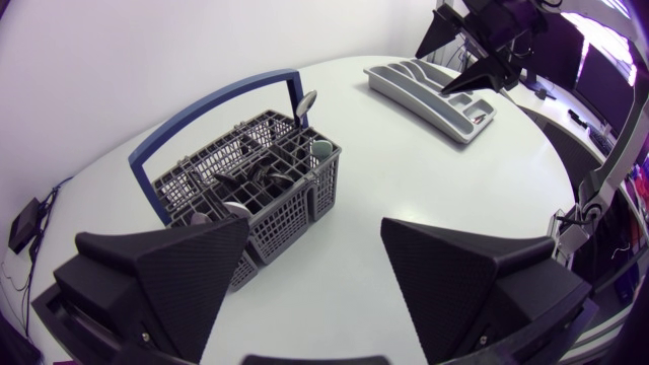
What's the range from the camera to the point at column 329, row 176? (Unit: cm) 30.7 centimetres
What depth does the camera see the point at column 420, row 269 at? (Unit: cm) 7.1 centimetres
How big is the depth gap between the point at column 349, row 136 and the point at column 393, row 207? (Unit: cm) 13.1 centimetres
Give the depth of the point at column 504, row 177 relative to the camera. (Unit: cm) 39.0 centimetres
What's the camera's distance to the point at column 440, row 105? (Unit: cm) 53.5 centimetres
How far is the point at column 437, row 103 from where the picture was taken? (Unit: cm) 54.1 centimetres
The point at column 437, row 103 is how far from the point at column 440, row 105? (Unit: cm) 1.0 centimetres
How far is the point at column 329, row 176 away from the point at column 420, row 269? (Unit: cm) 23.7 centimetres
